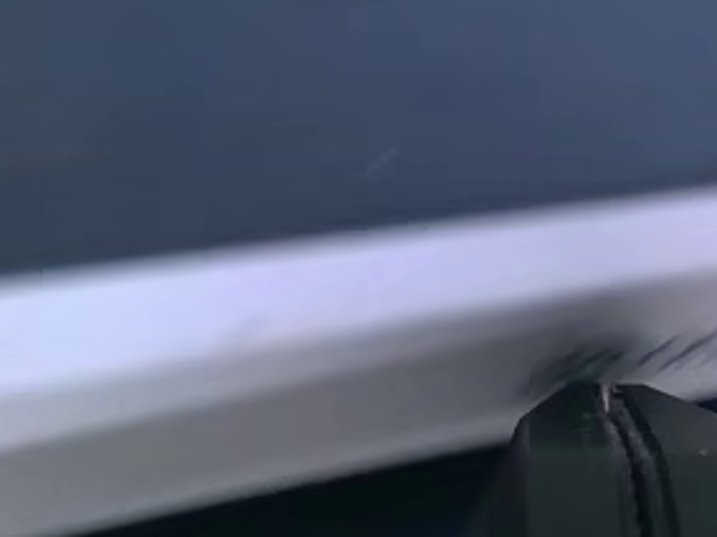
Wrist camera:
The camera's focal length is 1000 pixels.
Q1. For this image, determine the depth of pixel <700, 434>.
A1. 7.5 cm

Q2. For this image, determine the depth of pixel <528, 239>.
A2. 9.1 cm

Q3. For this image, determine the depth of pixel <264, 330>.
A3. 8.3 cm

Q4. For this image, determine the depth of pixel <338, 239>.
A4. 9.0 cm

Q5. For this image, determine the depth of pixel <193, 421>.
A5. 8.5 cm

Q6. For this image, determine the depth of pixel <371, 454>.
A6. 9.8 cm

